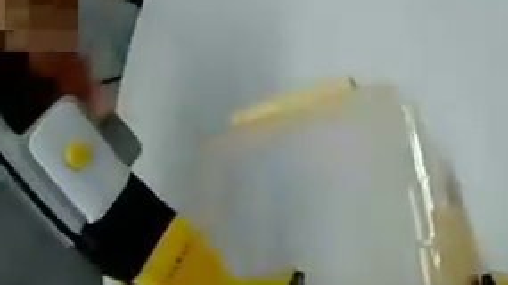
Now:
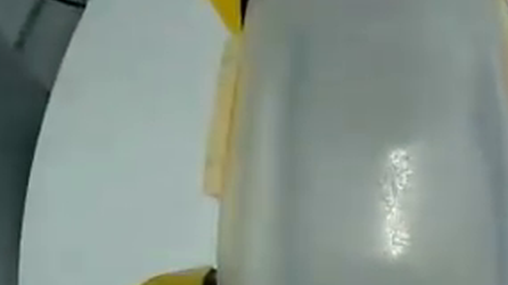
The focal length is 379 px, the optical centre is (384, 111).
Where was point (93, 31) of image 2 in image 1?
[139, 69]
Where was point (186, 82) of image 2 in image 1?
[225, 91]
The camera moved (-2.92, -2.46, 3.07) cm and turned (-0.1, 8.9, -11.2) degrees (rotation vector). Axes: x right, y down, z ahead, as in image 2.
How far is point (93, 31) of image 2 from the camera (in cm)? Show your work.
Same point in image 1: (139, 69)
Lens distortion: too large to triangulate
Depth by eye ≈ 25.0 cm
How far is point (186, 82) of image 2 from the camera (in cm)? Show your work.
Same point in image 1: (225, 91)
Lens distortion: too large to triangulate
Depth by eye ≈ 21.8 cm
